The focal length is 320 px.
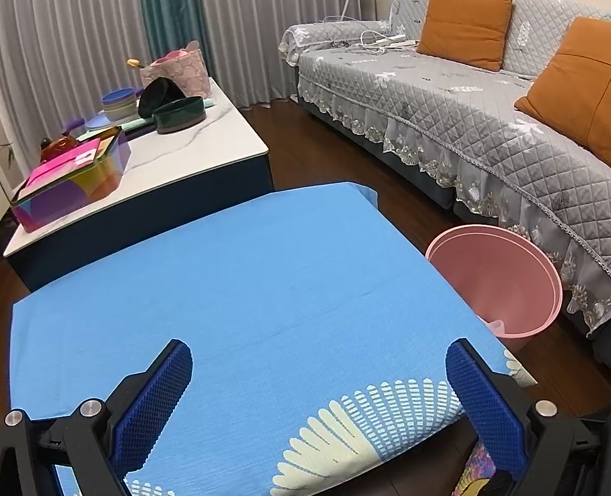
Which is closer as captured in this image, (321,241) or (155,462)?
(155,462)

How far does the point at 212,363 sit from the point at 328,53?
1625mm

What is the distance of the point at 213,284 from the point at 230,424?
212 millimetres

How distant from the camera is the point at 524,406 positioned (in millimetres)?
63

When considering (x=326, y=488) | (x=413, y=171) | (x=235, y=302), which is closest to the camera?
(x=326, y=488)

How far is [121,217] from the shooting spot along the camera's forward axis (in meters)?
0.502

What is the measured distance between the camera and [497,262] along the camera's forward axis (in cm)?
54.3

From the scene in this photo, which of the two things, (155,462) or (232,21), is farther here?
(232,21)

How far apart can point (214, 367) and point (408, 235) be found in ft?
2.492

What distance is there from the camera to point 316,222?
530 millimetres

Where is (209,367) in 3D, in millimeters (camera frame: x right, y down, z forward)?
(-115, 142, 349)

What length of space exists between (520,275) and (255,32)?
7.337ft

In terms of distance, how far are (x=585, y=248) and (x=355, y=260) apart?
0.498 m

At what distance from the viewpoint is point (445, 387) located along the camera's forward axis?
0.964 feet

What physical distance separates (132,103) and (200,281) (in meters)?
0.748

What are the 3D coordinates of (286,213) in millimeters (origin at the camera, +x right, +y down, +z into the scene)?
(-33, -60, 556)

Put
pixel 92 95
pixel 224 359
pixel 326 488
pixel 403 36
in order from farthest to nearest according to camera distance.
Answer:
pixel 92 95, pixel 403 36, pixel 224 359, pixel 326 488

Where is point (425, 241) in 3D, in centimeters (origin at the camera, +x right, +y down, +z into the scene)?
(36.3, -2.2, 92.4)

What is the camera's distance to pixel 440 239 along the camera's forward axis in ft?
1.696

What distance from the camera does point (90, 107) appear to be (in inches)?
67.53

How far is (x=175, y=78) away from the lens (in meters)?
0.855

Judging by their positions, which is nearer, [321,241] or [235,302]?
[235,302]

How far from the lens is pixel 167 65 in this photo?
0.823 m
